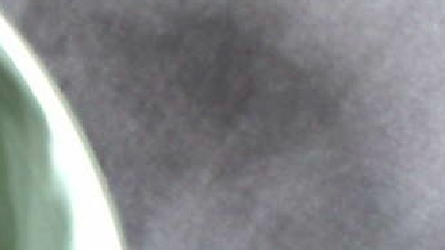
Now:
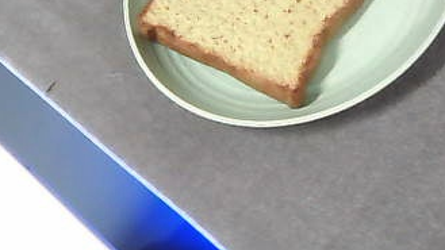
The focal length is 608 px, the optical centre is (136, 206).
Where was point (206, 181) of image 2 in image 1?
out of view
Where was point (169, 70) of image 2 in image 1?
out of view
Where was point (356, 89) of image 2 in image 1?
out of view
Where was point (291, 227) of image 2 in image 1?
out of view
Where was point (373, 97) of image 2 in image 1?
out of view
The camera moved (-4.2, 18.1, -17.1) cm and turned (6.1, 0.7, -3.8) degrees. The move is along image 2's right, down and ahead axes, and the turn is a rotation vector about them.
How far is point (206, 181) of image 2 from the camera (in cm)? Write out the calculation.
In image 1: out of view, so can't triangulate
Depth by eye ≈ 37.4 cm
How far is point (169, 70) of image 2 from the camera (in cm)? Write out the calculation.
In image 1: out of view, so can't triangulate
Depth by eye ≈ 39.3 cm
